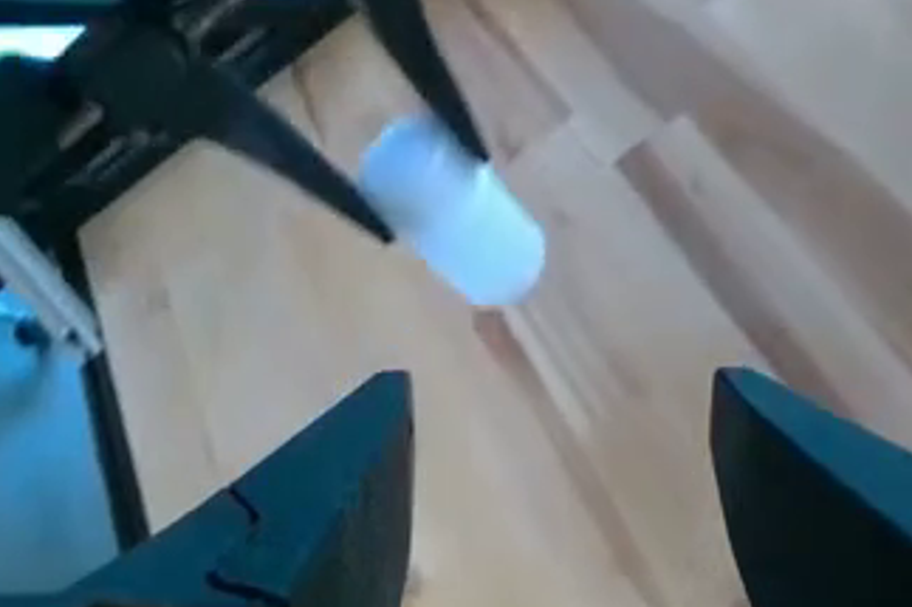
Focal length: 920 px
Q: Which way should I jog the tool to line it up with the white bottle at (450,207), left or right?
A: Left.
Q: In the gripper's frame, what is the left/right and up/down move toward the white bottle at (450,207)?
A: Left 2.2 centimetres, down 2.4 centimetres.
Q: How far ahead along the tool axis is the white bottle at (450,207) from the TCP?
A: 15.2 centimetres.
